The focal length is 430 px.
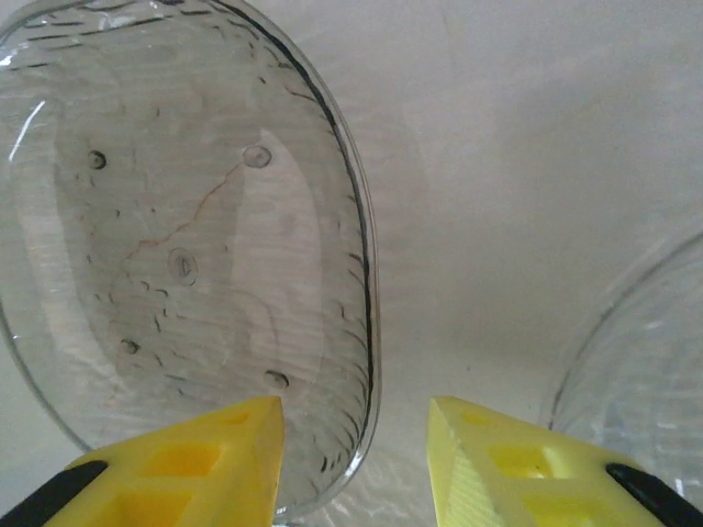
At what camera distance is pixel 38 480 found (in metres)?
0.211

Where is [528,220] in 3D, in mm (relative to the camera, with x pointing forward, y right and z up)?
(90, 38, 9)

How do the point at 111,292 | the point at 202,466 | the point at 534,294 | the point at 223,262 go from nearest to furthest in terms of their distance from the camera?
the point at 202,466
the point at 534,294
the point at 223,262
the point at 111,292

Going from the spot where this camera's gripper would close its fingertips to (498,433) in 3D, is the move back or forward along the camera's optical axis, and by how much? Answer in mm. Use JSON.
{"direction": "back", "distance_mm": 20}

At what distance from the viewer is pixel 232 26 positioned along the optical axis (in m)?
0.107

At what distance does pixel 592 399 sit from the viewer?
0.094m

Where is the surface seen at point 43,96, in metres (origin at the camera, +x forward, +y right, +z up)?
(0.139, -0.100, 0.055)

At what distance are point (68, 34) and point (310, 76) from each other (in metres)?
0.083

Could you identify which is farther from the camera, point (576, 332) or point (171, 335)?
point (171, 335)

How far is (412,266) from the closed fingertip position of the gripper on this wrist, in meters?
0.037

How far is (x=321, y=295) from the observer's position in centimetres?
11.6

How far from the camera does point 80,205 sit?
0.147 meters

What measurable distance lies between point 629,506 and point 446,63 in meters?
0.082

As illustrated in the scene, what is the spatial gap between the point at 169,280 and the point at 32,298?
0.241 feet

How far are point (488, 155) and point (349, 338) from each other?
5.8cm

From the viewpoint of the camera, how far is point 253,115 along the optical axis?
0.111 meters

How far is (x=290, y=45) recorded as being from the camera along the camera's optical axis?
0.334 feet

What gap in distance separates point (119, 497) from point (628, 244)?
97 mm

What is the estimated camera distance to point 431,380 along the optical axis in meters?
0.109

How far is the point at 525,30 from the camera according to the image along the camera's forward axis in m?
0.082

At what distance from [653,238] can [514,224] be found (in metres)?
0.025

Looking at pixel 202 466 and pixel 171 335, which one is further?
pixel 171 335

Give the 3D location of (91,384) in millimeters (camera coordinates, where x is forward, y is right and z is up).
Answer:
(168, -101, -48)

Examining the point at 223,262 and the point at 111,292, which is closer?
the point at 223,262

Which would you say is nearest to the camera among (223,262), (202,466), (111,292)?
(202,466)

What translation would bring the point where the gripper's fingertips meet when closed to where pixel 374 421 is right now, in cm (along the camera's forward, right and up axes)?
(2.6, 0.6, -1.0)

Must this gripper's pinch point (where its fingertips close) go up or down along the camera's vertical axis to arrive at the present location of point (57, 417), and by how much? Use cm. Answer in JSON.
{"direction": "down", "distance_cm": 3.1}
